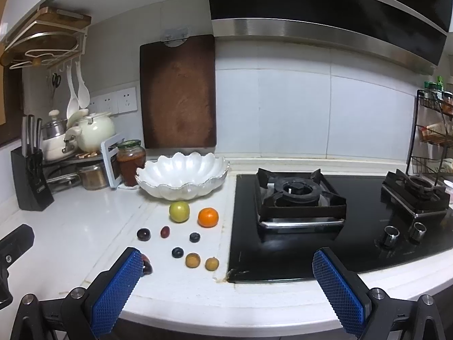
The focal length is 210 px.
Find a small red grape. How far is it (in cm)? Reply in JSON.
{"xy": [165, 231], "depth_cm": 41.4}
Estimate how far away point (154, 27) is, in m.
0.548
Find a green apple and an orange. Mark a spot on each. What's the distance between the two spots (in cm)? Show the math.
Green apple: pixel (179, 212), depth ~ 44.8 cm
Orange: pixel (208, 217), depth ~ 43.7 cm
Offset in the image plane ~ 6.5 cm
Depth offset = 44.8 - 43.7 = 1.1 cm
Straight-line distance = sqrt(offset in the image plane**2 + depth offset**2) = sqrt(6.5**2 + 1.1**2) = 6.6 cm
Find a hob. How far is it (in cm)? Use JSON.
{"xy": [299, 197], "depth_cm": 45.4}
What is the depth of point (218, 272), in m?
0.329
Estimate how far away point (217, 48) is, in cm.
58.2
